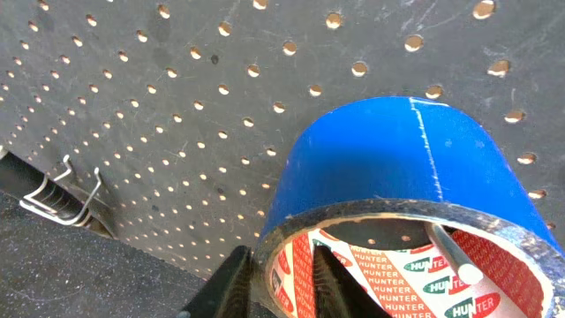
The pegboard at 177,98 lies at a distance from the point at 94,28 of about 4.9 centimeters.
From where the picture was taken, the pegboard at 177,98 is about 15.0 centimeters away.
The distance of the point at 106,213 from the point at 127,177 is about 8.0 centimeters.
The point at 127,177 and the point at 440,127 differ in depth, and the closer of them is the point at 440,127.
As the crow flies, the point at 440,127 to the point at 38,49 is 20.7 centimeters.
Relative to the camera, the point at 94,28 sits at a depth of 13.7 centimeters.
